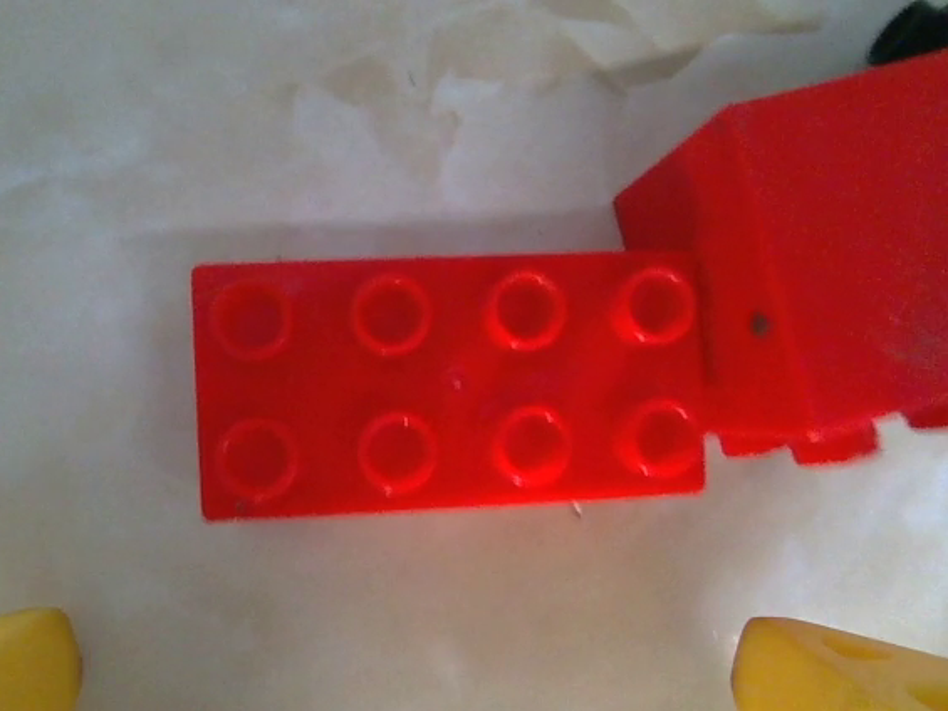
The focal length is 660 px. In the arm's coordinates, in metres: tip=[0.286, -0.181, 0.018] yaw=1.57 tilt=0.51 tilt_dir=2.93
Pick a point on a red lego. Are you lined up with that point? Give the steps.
Red lego: pixel (438, 381)
Spot straight below the gripper: (401, 636)
Gap right in the picture ≈ 0.002 m
Gap up in the picture ≈ 0.037 m
Picture right, in the arm's axes = (cos(yaw), sin(yaw)) = (cos(1.57), sin(1.57)) = (0.001, 1.000)
Picture up, in the arm's axes = (-sin(yaw), cos(yaw)) = (-1.000, 0.001)
Move = gap right · picture right + gap up · picture up = 0.002 · (0.001, 1.000) + 0.037 · (-1.000, 0.001) = (-0.037, 0.002) m
Goal = tip + move = (0.286, -0.181) + (-0.037, 0.002) = (0.249, -0.179) m
Length of the move = √((-0.037)² + 0.002²) = 0.037 m
Lined up (within 0.02 m)? 0.037 ≥ 0.02, so no
